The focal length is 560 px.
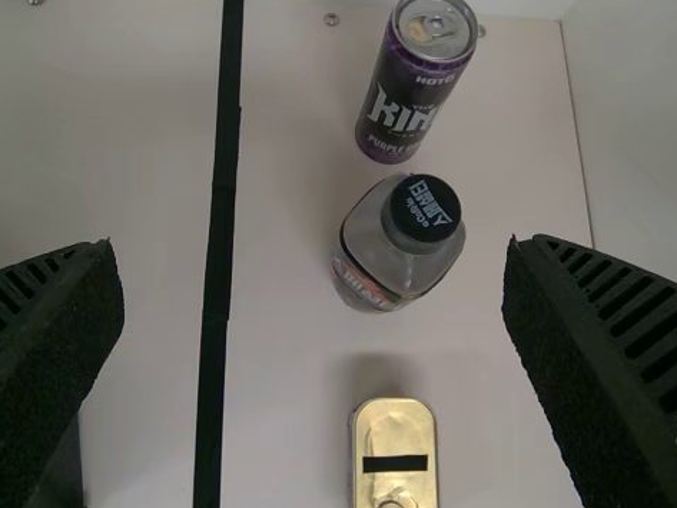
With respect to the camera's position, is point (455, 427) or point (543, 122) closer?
point (455, 427)

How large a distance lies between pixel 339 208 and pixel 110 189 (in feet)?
0.589

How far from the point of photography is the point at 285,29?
491mm

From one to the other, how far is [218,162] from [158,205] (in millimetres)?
58

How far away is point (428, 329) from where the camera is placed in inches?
17.34

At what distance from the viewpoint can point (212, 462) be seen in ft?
1.313

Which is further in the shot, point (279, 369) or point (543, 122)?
point (543, 122)

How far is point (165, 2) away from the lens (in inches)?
19.07

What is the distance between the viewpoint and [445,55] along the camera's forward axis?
330 mm

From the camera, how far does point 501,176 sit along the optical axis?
0.480m

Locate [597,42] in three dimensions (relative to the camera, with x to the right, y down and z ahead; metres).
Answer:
(0.224, -0.183, 0.468)

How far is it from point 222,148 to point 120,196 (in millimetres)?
87

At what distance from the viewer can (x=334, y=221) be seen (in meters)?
0.453

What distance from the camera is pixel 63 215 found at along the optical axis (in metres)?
0.429

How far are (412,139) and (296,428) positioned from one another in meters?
0.230

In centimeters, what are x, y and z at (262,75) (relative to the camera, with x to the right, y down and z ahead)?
(-6.5, -15.4, 47.8)

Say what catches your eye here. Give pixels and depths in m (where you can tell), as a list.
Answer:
- clear bottle [404, 239]
- gold-lidded tin [395, 477]: 0.369 m
- purple can [415, 76]: 0.341 m
